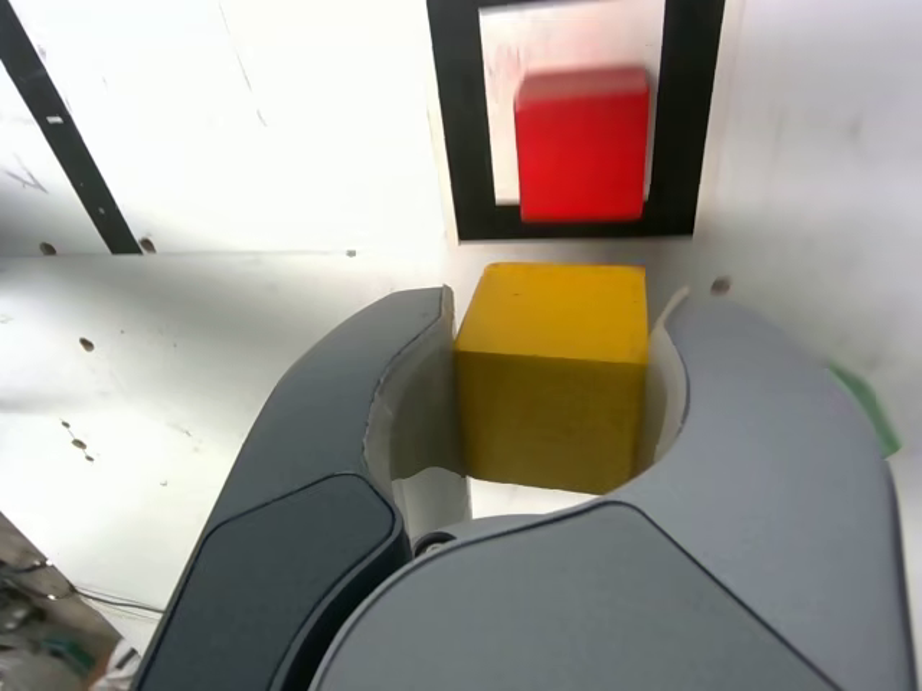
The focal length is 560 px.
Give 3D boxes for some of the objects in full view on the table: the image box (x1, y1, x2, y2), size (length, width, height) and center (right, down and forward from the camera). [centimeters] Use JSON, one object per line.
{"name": "red cube", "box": [514, 68, 650, 222], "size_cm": [4.1, 4.0, 4.0], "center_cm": [4.2, -7.1, 19.3]}

